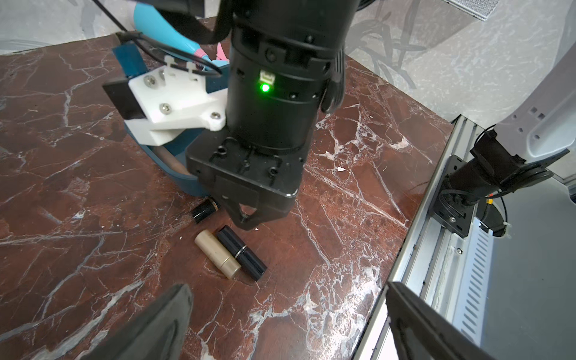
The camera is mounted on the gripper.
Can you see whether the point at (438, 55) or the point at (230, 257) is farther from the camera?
point at (438, 55)
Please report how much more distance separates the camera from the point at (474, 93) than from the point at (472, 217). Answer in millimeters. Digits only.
174
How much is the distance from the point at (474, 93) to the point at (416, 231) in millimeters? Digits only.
479
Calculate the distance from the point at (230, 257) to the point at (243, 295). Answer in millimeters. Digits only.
45
